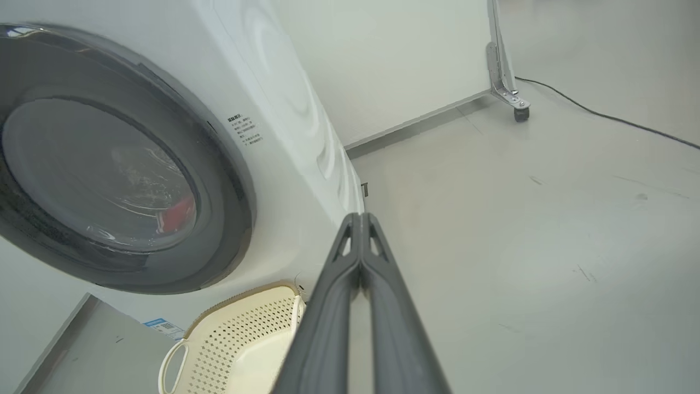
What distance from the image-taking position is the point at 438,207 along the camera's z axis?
704mm

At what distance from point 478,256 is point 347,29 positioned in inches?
29.57

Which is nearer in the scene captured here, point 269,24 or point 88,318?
point 269,24

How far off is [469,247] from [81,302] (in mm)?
1403

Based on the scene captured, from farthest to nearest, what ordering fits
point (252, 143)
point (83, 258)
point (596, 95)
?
point (596, 95) > point (83, 258) > point (252, 143)

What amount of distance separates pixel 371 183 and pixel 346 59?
0.40m

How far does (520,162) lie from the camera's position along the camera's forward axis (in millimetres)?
686

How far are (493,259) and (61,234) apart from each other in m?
0.82

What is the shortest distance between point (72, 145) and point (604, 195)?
94.9 centimetres

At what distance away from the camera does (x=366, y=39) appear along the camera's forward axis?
82.3 centimetres

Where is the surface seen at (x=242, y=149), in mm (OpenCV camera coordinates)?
(-160, -101, 396)

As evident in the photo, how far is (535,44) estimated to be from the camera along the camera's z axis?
116.6cm

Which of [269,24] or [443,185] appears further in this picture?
[443,185]

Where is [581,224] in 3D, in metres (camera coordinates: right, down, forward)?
(0.437, 0.014, 0.492)

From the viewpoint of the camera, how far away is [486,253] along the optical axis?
543 mm

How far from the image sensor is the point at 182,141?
365 mm

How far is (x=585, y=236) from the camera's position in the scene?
471mm

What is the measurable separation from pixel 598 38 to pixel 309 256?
137.0 centimetres

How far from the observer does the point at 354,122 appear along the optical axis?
37.94 inches

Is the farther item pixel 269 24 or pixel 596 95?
pixel 596 95

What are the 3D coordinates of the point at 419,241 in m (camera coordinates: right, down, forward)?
(0.168, 0.060, 0.650)

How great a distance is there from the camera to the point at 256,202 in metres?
0.44

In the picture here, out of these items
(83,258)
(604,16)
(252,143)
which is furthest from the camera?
(604,16)
